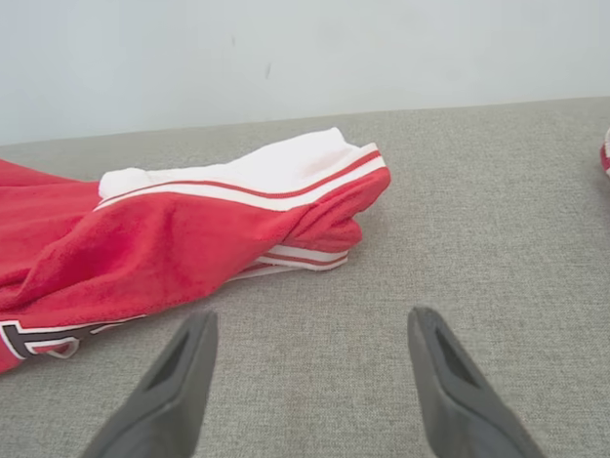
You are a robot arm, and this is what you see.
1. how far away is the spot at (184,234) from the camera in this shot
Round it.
roughly 23 cm
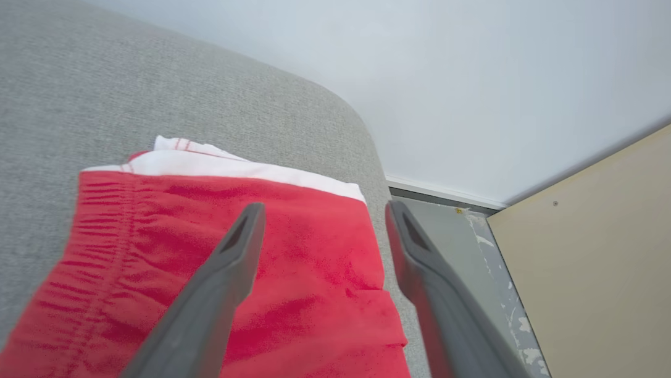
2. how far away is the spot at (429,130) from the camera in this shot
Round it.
roughly 58 cm
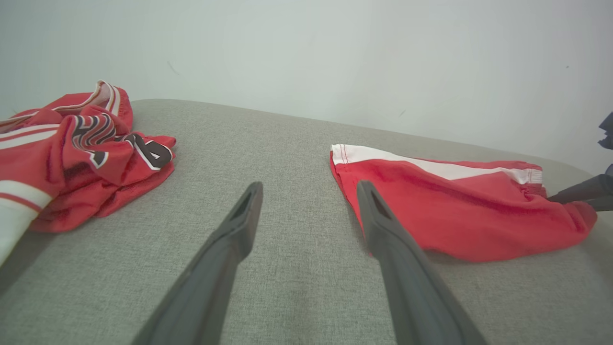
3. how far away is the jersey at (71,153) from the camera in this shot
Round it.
roughly 16 cm
